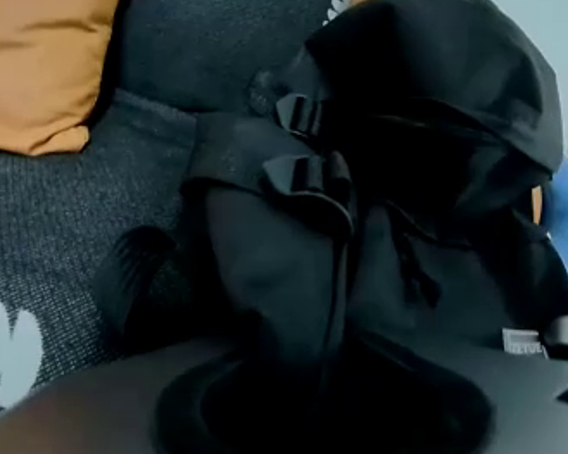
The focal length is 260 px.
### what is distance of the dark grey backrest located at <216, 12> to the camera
24.8 centimeters

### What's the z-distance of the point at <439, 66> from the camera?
12.7 centimeters

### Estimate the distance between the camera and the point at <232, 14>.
25.1 centimeters

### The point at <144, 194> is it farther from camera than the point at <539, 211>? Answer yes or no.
no

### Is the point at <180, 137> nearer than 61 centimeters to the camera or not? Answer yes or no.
yes

